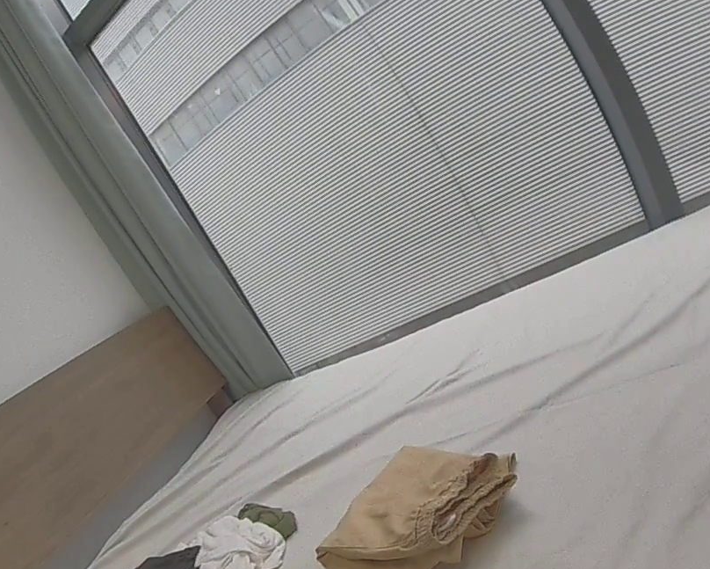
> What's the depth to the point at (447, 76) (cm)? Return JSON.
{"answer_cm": 135.8}
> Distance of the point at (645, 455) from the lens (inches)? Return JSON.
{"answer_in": 19.5}
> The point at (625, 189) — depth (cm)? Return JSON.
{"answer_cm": 131.2}
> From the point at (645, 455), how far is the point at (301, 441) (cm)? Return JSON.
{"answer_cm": 75.5}
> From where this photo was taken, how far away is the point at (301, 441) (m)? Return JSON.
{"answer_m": 1.043}
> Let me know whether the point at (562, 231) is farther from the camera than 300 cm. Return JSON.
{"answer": false}
